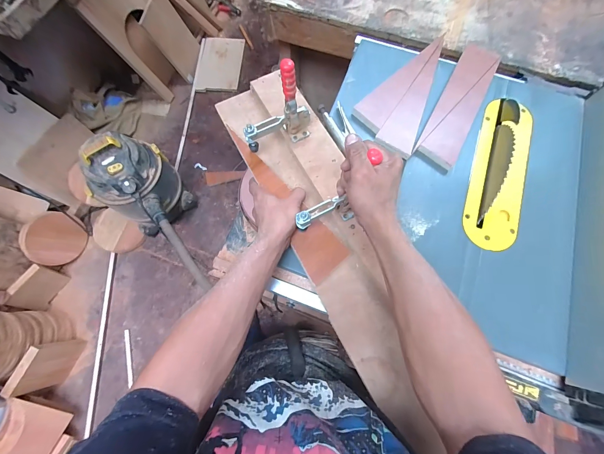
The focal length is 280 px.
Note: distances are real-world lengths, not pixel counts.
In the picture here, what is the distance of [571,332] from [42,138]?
1.884 m

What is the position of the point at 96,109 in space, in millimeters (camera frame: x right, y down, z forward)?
(-1099, -628, 1474)

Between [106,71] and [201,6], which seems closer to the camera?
[106,71]

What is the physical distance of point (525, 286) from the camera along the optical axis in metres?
0.460

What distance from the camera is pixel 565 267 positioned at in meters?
0.464

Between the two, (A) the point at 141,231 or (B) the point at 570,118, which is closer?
(B) the point at 570,118

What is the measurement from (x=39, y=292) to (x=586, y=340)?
5.765 ft

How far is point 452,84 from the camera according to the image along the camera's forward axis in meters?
0.571

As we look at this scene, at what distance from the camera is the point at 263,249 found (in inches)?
14.73

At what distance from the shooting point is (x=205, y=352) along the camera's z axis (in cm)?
29.8

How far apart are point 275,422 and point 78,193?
1543 millimetres

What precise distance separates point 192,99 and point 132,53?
353mm

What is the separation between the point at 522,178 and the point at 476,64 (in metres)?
0.268

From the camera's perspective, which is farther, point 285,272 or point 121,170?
point 121,170

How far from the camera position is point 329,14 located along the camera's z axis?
0.698 metres

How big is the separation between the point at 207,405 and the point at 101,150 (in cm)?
104.2

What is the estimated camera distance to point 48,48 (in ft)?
4.349

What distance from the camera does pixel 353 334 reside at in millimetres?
416

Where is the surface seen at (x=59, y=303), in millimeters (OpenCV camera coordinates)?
(-1128, 353, 1281)

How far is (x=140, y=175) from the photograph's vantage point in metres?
1.059

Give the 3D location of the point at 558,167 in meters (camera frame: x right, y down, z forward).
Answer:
(0.529, -0.123, 0.569)

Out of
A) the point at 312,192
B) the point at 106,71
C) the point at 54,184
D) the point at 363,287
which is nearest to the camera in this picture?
the point at 363,287

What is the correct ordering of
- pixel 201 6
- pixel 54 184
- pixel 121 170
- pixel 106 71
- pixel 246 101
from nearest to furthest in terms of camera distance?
1. pixel 246 101
2. pixel 121 170
3. pixel 54 184
4. pixel 106 71
5. pixel 201 6
